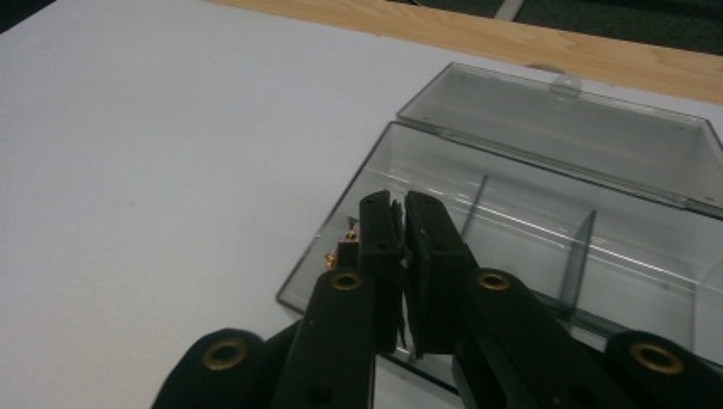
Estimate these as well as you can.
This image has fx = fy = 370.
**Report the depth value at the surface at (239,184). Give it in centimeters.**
25.9 centimeters

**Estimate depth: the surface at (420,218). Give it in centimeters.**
8.8 centimeters

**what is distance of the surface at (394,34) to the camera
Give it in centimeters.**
36.3 centimeters

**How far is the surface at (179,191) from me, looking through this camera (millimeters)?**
260 millimeters

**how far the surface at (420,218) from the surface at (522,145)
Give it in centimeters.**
20.0 centimeters

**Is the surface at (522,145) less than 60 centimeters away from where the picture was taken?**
yes

